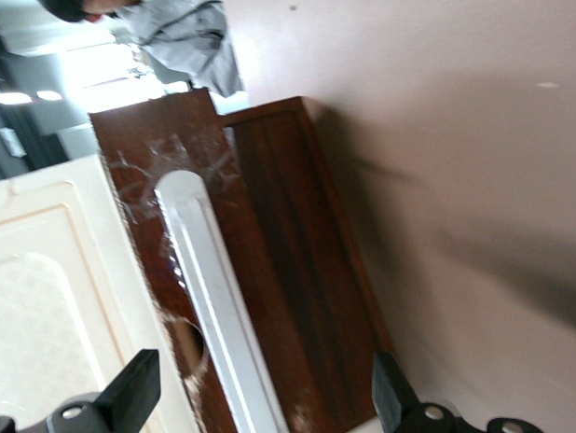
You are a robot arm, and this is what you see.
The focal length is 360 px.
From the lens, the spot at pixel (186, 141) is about 24.7 cm away.
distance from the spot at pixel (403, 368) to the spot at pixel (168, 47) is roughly 115.4 cm
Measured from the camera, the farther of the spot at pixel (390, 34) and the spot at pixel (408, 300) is the spot at pixel (408, 300).
